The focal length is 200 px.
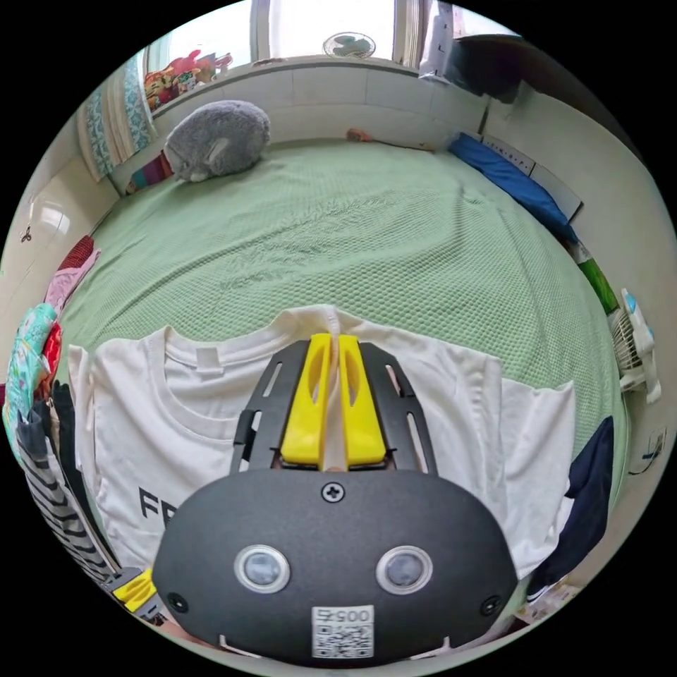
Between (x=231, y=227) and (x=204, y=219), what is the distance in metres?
0.115

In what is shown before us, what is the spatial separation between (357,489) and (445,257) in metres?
0.300

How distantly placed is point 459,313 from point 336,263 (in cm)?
16.3

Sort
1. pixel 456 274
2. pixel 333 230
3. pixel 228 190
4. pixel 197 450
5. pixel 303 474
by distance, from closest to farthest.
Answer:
pixel 303 474 → pixel 197 450 → pixel 456 274 → pixel 333 230 → pixel 228 190

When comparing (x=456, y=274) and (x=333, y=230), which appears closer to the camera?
(x=456, y=274)

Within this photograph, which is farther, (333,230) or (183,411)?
(333,230)

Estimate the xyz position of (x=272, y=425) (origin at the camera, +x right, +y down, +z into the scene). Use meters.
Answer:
(-0.026, 0.031, 0.068)

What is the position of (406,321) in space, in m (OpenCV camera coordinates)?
(0.068, -0.023, 0.199)

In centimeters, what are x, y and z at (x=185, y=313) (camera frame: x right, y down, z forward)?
(-20.6, -3.9, 21.1)

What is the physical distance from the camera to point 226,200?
0.363 m

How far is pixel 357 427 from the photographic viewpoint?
2.69 inches

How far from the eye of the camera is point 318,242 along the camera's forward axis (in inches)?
10.54

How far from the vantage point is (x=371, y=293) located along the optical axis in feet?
0.704

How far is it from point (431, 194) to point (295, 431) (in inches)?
20.08

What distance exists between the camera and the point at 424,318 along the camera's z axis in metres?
0.202

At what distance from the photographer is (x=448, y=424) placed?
15.7cm

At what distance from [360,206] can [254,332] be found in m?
0.299

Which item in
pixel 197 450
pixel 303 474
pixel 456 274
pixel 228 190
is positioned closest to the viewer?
pixel 303 474

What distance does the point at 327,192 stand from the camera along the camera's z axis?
1.125 ft

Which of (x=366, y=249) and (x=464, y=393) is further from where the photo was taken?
(x=366, y=249)

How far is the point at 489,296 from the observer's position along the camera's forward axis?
0.219 m

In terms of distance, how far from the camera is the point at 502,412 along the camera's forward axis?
0.155 metres

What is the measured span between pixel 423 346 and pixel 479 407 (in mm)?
85
